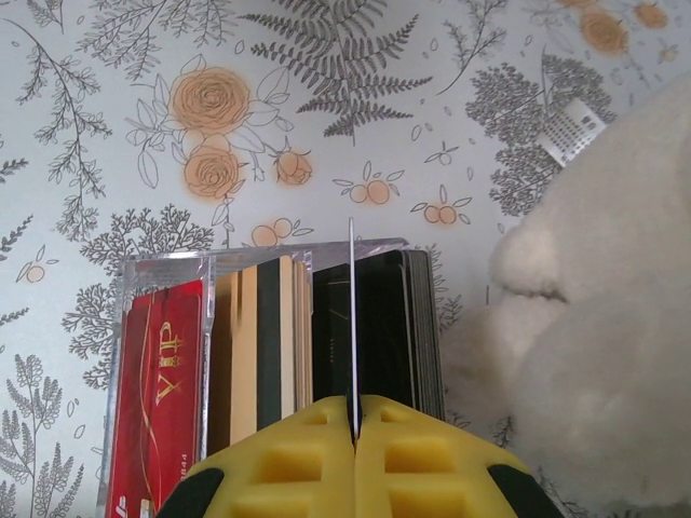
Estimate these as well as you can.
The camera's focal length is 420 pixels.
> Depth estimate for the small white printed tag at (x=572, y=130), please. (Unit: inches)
7.9 inches
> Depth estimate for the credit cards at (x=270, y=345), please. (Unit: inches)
5.3 inches
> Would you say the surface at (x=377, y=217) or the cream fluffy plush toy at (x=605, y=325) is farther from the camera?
the surface at (x=377, y=217)
